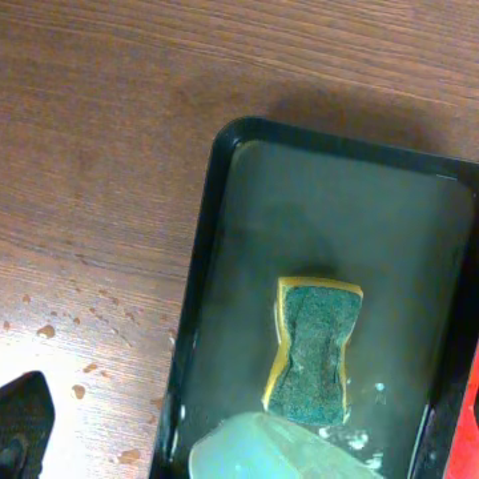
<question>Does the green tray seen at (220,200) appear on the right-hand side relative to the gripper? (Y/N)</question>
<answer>N</answer>
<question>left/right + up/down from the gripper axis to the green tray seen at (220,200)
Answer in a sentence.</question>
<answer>The sideways and vertical offset from the gripper's axis to the green tray seen at (220,200) is 3.3 centimeters left and 3.7 centimeters down.</answer>
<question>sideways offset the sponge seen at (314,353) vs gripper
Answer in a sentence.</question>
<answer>The lateral shift required before the jaws line up with the sponge seen at (314,353) is 3.1 centimeters right.</answer>
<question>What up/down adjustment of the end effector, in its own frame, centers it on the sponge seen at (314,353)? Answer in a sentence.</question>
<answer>The gripper's vertical error to the sponge seen at (314,353), expressed in its own frame, is 12.0 centimeters down.</answer>
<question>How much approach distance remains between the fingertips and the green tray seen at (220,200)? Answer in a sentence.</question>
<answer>The remaining forward travel before the fingers are even with the green tray seen at (220,200) is 21.5 centimeters.</answer>
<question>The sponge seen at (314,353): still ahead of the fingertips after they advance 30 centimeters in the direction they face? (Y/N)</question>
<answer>N</answer>
